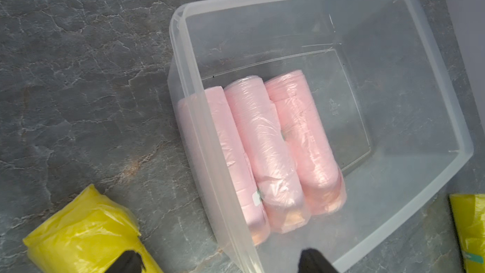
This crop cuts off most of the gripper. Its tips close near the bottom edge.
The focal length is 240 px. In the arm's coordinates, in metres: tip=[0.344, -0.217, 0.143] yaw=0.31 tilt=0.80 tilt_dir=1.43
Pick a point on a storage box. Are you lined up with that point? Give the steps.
Storage box: pixel (354, 35)
Going straight down, the gripper lands at: (157, 222)
Error right in the picture: about 0.249 m
Error up in the picture: about 0.219 m
Picture right, in the arm's axes = (cos(yaw), sin(yaw)) = (cos(0.31), sin(0.31)) = (0.952, 0.305)
Picture up, in the arm's axes = (-sin(yaw), cos(yaw)) = (-0.305, 0.952)
Move = error right * picture right + error up * picture up = 0.249 * (0.952, 0.305) + 0.219 * (-0.305, 0.952) = (0.170, 0.284) m
New position = tip + move = (0.344, -0.217) + (0.170, 0.284) = (0.514, 0.067) m
Distance to move = sqrt(0.170^2 + 0.284^2) = 0.331 m
Lined up (within 0.02 m)? 0.331 >= 0.02, so no
